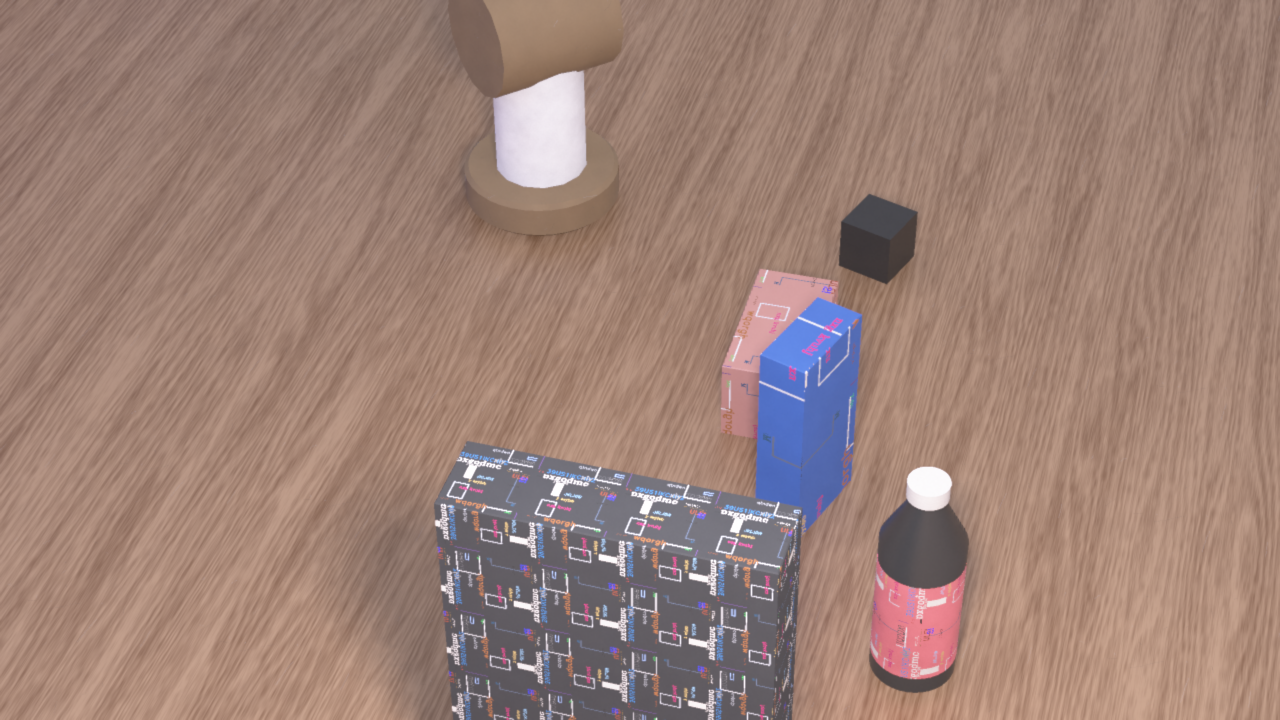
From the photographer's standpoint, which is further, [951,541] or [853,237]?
[853,237]

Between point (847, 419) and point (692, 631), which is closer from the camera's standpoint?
point (692, 631)

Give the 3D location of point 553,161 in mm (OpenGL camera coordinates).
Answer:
(-78, 178, -2091)

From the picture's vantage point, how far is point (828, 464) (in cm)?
180.2

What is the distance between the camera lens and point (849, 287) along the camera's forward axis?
2.048m

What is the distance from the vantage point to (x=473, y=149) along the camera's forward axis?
7.065ft

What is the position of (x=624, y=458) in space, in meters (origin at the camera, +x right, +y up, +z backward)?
(-0.013, -0.079, -1.881)

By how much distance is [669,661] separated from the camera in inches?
55.86

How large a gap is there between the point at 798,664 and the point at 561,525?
39.1 centimetres

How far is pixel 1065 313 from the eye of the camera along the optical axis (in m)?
2.018

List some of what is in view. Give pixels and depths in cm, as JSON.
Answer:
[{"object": "box", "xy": [808, 409], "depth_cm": 172.6}]

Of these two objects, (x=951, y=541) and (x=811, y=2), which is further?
(x=811, y=2)

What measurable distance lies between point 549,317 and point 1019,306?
1.340 ft

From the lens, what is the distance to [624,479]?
1.405 meters

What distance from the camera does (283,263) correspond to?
2.081m

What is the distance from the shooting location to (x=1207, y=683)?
5.549 ft

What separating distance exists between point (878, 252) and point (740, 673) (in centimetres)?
70.5

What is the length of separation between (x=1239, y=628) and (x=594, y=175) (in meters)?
0.723
